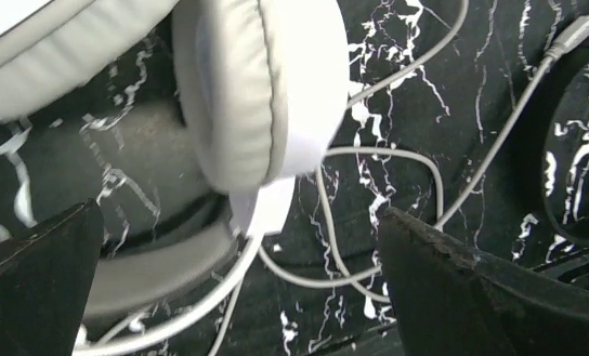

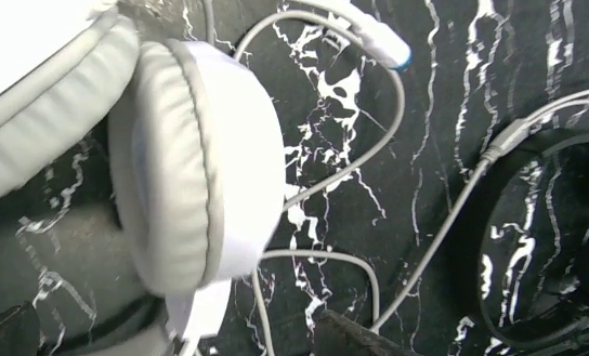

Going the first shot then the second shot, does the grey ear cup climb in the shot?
No.

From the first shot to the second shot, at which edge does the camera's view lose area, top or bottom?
Bottom.

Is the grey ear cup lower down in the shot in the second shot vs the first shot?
Yes.

